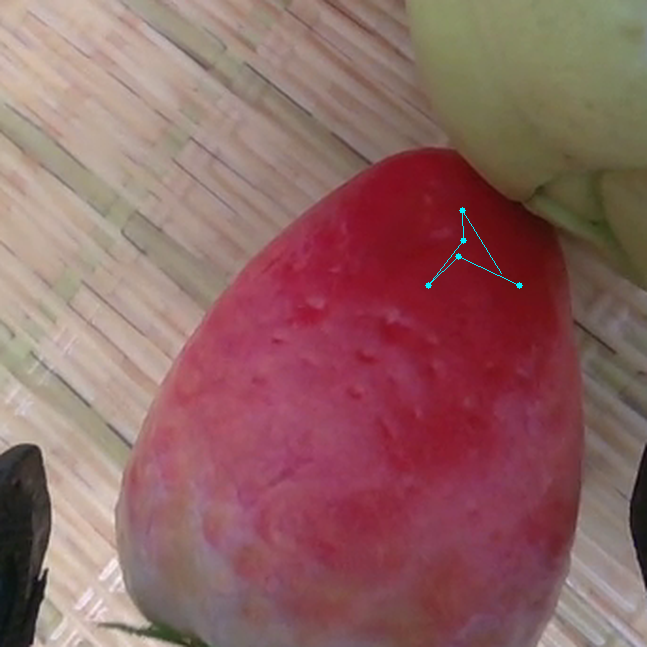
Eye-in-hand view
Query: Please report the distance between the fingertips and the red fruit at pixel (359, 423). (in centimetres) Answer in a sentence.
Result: From the end effector fingertips to the red fruit at pixel (359, 423) it is 2.0 cm.
